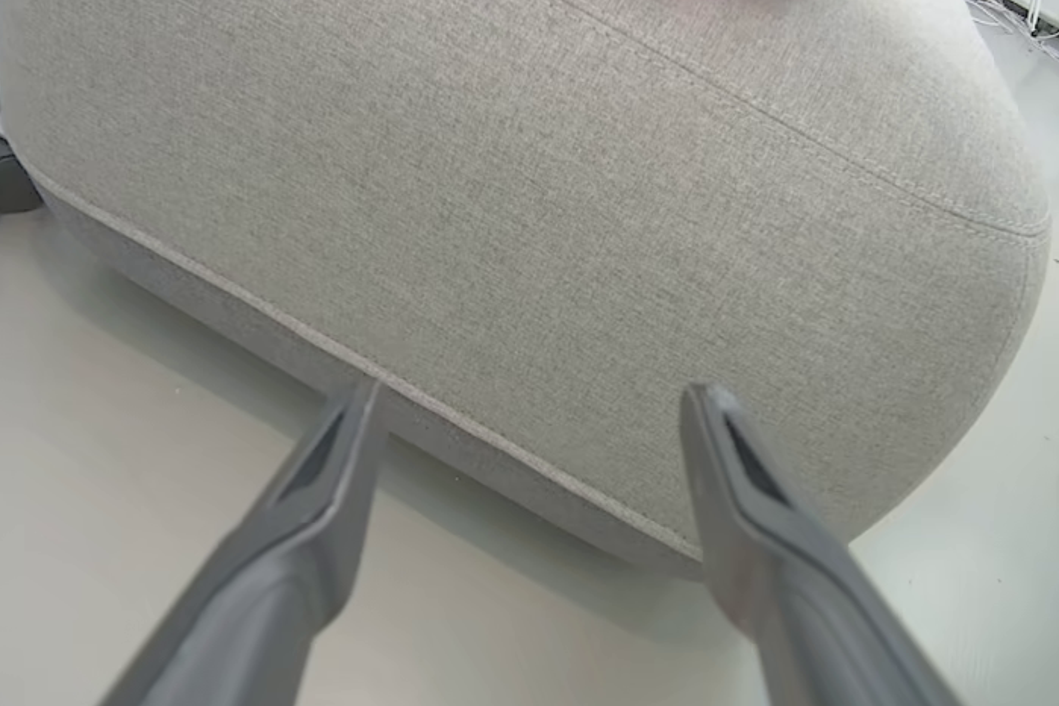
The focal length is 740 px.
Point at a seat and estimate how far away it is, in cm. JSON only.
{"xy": [511, 147], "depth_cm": 31.1}
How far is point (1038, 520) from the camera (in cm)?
72.2
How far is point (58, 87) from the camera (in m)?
0.377
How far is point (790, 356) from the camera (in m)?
0.321
